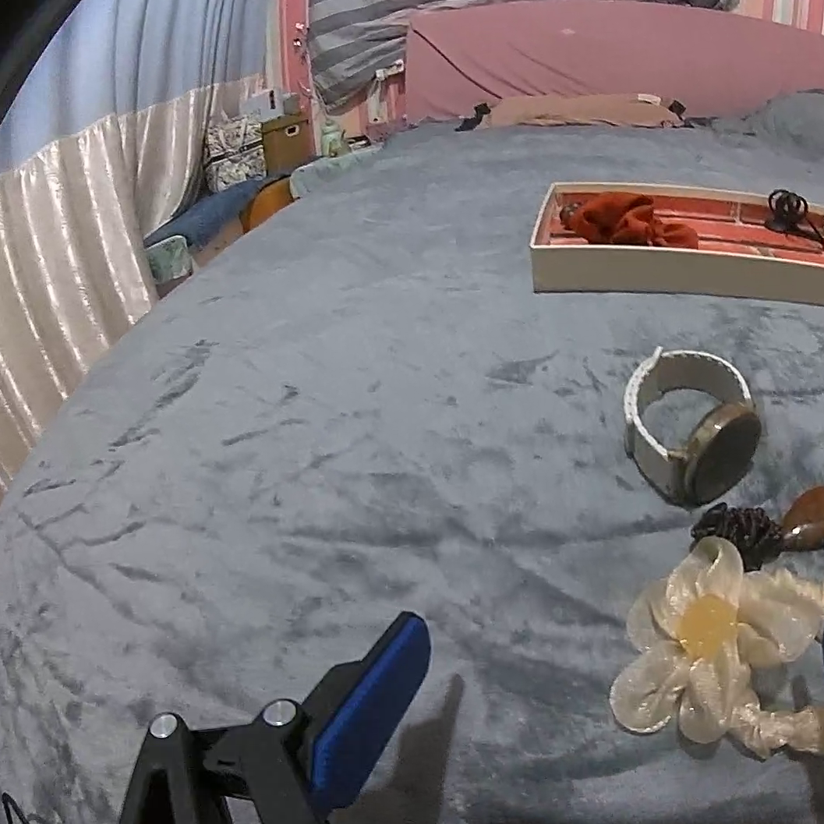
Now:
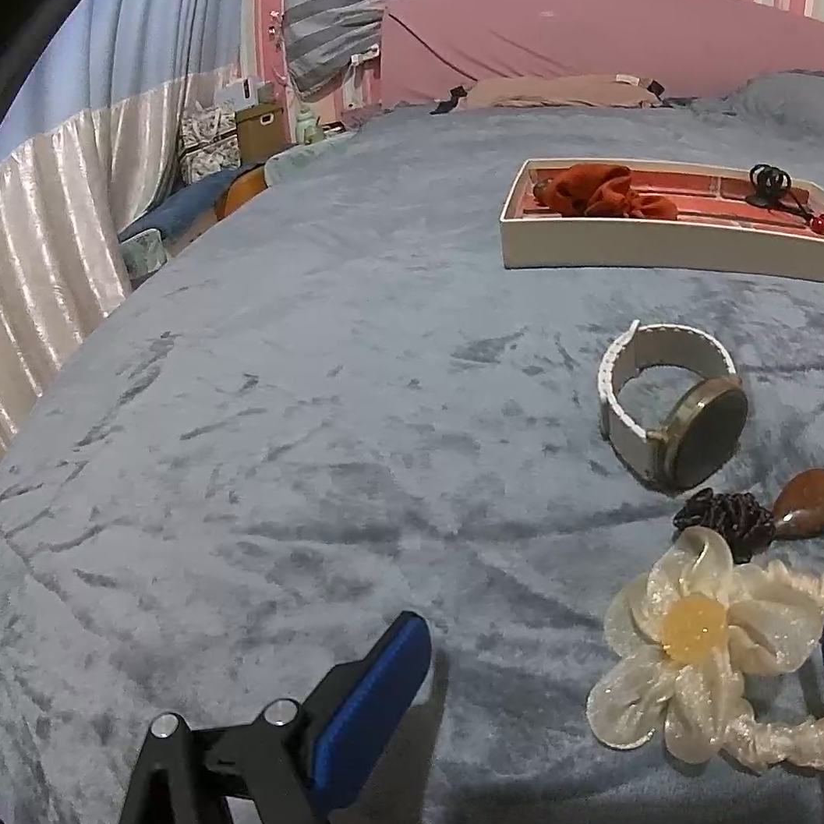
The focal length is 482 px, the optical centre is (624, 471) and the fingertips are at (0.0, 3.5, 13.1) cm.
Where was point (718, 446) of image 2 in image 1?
[733, 465]
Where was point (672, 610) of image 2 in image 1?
[688, 610]
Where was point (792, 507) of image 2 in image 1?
[800, 521]
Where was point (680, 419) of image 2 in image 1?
[699, 440]
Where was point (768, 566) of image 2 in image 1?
[775, 574]
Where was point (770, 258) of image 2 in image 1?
[786, 284]
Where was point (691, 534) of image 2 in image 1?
[707, 543]
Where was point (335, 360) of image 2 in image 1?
[374, 376]
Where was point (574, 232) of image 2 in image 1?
[601, 259]
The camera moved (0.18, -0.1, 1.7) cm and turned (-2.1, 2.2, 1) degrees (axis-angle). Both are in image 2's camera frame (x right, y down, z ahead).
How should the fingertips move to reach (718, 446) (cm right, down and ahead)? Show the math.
Same point in image 1: (733, 465)
Lens distortion: small
Corrected for the turn = (733, 465) rotated by (2.1, -2.2, -1) degrees = (714, 446)
Parallax in x = 714 - 718 = -4 px, too small to triangulate
Depth: about 17.6 cm
Right of the camera = (x - centre x) * depth / focal length = (718 - 624) * 17.6 / 482 = 3.4 cm
Down from the camera = (y - centre y) * depth / focal length = (446 - 471) * 17.6 / 482 = -0.9 cm
From the fingertips = (right, down, depth) - fingertips = (3.4, -0.9, 17.6) - (0.0, 3.5, 13.1) = (3.4, -4.4, 4.5) cm
Between the fingers? no
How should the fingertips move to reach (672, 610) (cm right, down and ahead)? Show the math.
Same point in image 1: (688, 610)
Lens distortion: small
Corrected for the turn = (688, 610) rotated by (2.1, -2.2, -1) degrees = (671, 590)
Parallax in y = 590 - 610 = -20 px
Pixels from centre = 590 - 471 = 119 px
Depth = (focal length * move down - pixels from centre * move ahead) / parallax = (482 * (-0.1) - 119 * 1.7) / (-20) = (-48.2 - 202.3) / (-20) = -250.5 / (-20) = 12.5 cm
Right of the camera = (x - centre x) * depth / focal length = (672 - 624) * 12.5 / 482 = 1.2 cm
Down from the camera = (y - centre y) * depth / focal length = (610 - 471) * 12.5 / 482 = 3.6 cm
From the fingertips = (right, down, depth) - fingertips = (1.2, 3.6, 12.5) - (0.0, 3.5, 13.1) = (1.2, 0.1, -0.6) cm
Between the fingers? yes
